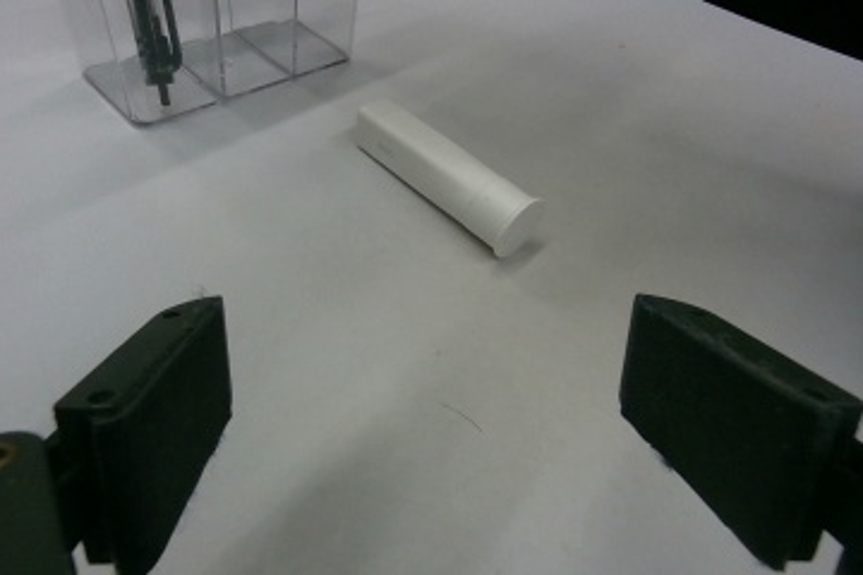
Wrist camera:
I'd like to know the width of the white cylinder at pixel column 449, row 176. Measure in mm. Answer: 25
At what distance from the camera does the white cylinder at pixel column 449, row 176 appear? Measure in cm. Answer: 20.4
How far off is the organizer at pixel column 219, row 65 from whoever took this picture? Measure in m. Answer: 0.233
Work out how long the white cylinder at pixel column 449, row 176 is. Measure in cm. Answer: 9.4
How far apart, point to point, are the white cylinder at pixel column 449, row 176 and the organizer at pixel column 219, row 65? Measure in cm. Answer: 11.8
